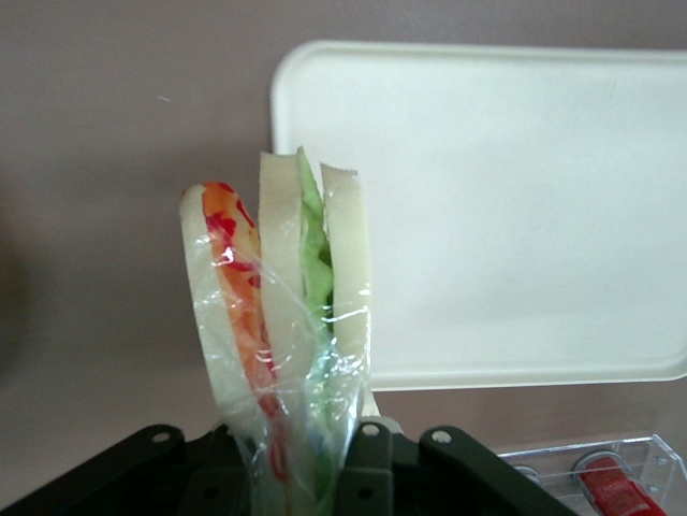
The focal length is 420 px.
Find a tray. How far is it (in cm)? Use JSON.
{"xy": [523, 171], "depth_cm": 30.4}
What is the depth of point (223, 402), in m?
0.105
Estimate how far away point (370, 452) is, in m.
0.106
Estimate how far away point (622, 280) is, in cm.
34.7
